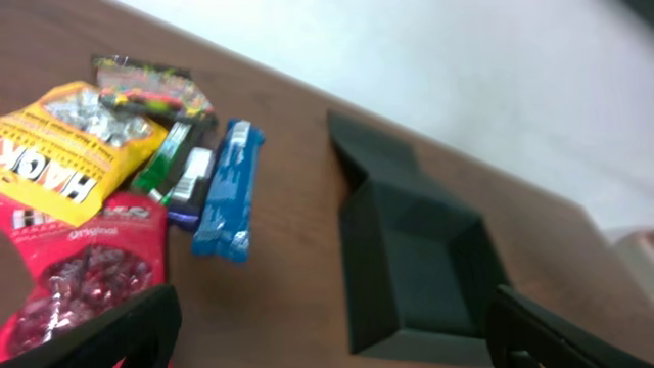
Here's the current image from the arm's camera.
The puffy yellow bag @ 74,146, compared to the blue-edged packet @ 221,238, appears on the left side in the image.
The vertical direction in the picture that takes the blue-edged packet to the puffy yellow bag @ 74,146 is up.
